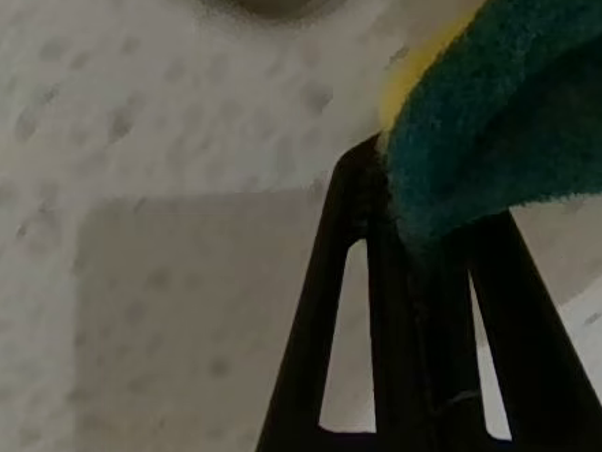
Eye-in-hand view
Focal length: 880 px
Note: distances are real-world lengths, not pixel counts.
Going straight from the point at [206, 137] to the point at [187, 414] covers 0.044 m.
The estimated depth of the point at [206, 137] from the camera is 0.131 m.
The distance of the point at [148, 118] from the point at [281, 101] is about 0.020 m.
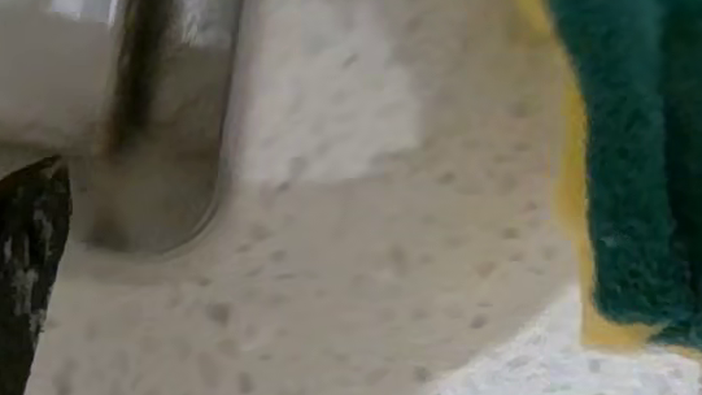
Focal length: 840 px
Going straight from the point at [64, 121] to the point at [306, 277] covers 0.051 m.
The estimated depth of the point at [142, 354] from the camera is 0.143 m.
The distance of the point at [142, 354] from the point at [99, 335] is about 0.008 m.
